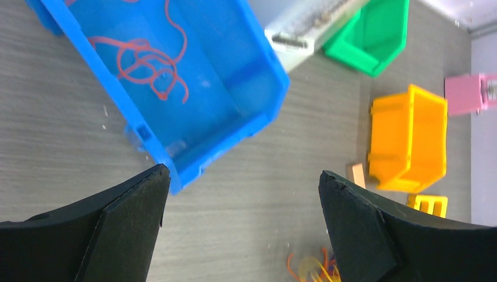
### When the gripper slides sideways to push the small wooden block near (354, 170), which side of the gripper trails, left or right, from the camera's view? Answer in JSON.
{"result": "left"}

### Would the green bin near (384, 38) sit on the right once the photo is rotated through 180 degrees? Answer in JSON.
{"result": "no"}

